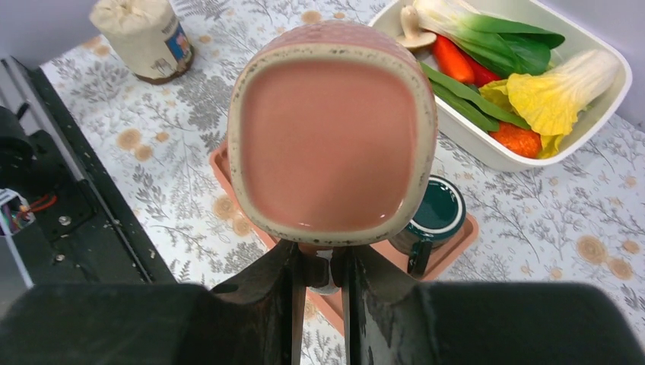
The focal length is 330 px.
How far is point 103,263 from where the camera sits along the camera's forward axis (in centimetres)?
45.9

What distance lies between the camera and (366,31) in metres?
0.086

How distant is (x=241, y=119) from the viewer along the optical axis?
0.076 meters

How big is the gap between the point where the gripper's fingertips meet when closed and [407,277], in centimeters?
6.9

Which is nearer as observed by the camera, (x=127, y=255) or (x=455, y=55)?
(x=127, y=255)

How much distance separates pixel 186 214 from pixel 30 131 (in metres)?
0.327

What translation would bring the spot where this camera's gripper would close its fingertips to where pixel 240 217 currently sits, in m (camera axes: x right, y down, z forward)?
(-0.125, 0.028, 0.337)

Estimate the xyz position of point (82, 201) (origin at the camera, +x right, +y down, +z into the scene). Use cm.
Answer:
(-36.5, 2.4, 49.0)

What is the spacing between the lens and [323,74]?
2.88 inches

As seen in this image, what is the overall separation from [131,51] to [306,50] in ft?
1.871

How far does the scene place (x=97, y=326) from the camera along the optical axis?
0.031 meters

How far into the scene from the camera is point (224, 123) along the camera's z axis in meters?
0.552

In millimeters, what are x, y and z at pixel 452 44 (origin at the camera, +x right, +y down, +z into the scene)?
(216, -242, 557)

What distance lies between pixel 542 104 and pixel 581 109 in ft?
0.334

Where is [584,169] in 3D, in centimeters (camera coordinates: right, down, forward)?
(40.1, -2.5, 50.4)

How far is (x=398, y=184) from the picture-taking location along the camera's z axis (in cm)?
8.1

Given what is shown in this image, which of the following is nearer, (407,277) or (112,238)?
(407,277)

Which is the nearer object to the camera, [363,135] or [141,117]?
[363,135]

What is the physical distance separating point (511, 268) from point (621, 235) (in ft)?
0.561

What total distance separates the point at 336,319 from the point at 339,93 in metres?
0.374

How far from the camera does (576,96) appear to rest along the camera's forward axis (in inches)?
17.99

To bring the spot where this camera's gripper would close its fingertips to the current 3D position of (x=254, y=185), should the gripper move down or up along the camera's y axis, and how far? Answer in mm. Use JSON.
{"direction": "up", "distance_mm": 18}

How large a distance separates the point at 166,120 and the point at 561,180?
643 mm

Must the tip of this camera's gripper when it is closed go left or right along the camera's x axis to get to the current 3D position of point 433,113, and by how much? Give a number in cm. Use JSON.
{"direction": "right", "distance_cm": 2.6}

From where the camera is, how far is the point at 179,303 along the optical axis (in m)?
0.039

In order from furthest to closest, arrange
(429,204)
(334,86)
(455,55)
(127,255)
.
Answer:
(455,55) → (127,255) → (429,204) → (334,86)

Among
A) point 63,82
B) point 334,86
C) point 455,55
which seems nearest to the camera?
point 334,86
